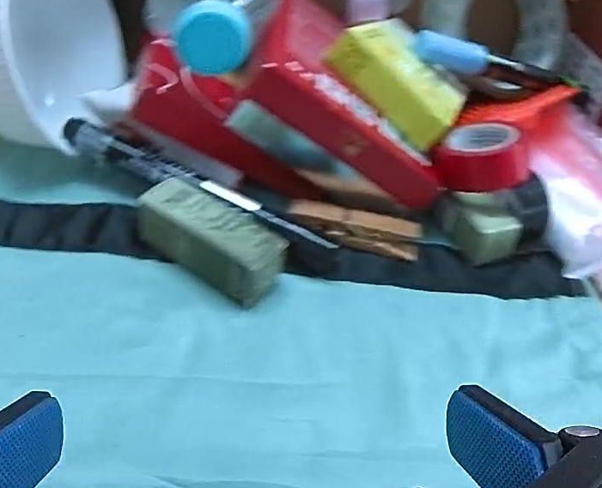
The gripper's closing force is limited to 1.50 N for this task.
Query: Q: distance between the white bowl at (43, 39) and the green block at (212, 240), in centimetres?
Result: 16.6cm
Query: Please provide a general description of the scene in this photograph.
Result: A cluttered group of household items, including boxes, a dark marker and a roll of tape, lies towards the back of a pale turquoise cloth with a black band. The front of the cloth is largely clear, and the blue-padded tips of a gripper appear at the two lower corners.
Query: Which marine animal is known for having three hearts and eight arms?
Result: The octopus.
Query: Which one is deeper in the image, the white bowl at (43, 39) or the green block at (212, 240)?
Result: The white bowl
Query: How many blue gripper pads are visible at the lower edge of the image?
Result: Two.
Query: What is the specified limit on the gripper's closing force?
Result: 1.50 N.
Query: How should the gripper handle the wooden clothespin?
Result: Grasp it gently across its narrow width.
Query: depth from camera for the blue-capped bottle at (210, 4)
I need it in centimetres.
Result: 25.1cm
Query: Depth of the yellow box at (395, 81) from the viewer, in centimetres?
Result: 29.2cm
